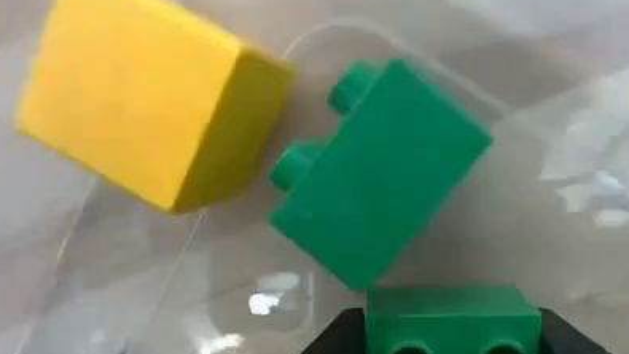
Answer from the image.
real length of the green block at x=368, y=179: 30 mm.
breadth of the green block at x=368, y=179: 19 mm.
